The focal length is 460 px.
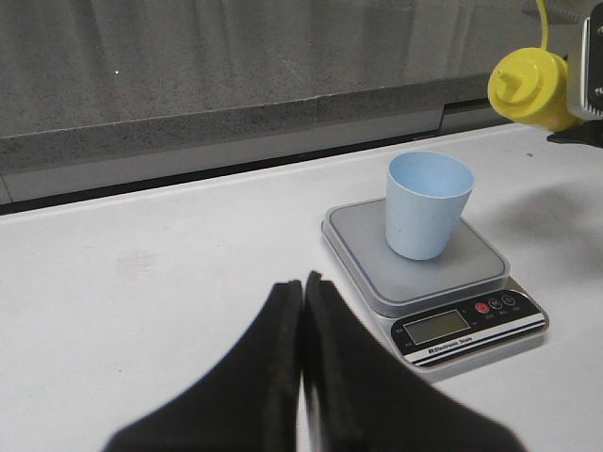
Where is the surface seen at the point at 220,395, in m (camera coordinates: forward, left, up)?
(0.069, 0.012, -0.028)

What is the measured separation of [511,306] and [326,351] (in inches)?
15.23

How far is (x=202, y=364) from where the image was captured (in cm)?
38.3

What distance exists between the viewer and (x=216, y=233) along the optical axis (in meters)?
0.518

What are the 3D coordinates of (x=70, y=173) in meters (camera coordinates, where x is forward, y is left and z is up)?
(0.538, 0.268, 0.036)

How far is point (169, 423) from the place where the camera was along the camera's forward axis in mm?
61

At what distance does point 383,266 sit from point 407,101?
11.88 inches

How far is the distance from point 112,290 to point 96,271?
35 millimetres

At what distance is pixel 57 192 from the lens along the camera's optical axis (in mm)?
549

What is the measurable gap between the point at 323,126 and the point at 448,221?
0.277 metres

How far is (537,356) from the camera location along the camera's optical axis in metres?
0.397

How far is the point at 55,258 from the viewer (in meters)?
0.478

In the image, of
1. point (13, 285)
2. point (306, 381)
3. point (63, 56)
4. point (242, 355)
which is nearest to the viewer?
point (242, 355)

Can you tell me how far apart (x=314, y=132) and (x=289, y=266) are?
0.739 ft

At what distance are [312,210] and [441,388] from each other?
0.833ft

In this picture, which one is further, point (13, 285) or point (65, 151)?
point (65, 151)

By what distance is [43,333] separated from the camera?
403 mm

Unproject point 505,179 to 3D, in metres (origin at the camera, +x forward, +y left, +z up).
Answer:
(0.624, -0.273, 0.035)

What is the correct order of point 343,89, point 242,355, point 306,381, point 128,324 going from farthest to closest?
point 343,89 → point 128,324 → point 306,381 → point 242,355

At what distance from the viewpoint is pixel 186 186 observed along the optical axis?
1.935 ft

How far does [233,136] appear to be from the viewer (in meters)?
0.576

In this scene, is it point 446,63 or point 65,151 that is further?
point 446,63

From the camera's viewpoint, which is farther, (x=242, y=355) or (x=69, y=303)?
(x=69, y=303)
